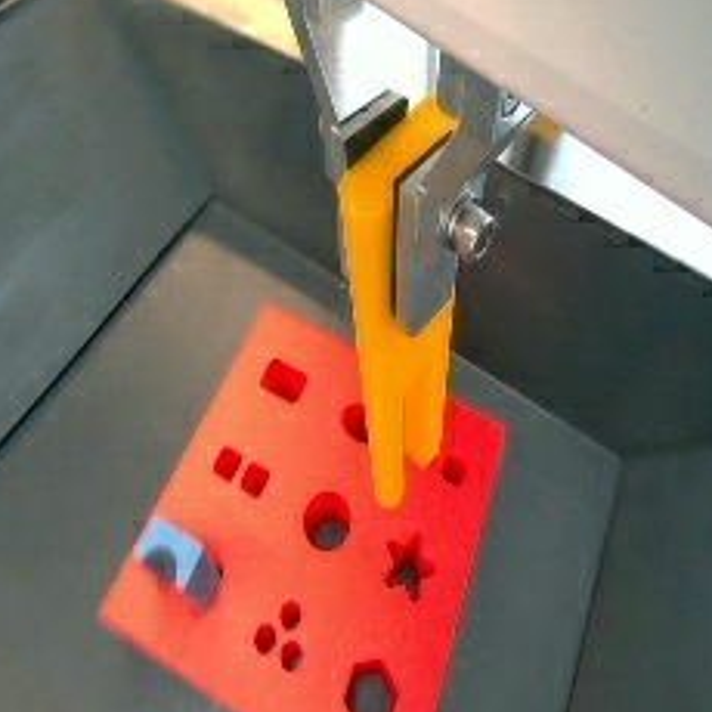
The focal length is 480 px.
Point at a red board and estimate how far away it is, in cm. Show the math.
Position in the image: (292, 639)
Endpoints: (174, 474), (457, 622)
Size in pixels = sqrt((457 - 174)^2 + (622 - 474)^2) = 319 px
Physical size ≈ 22.8 cm
Depth = focal length * physical size / size in pixels = 480 * 22.8 / 319 = 34.3 cm
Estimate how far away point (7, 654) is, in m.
0.363
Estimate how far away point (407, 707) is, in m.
0.317
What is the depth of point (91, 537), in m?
0.401
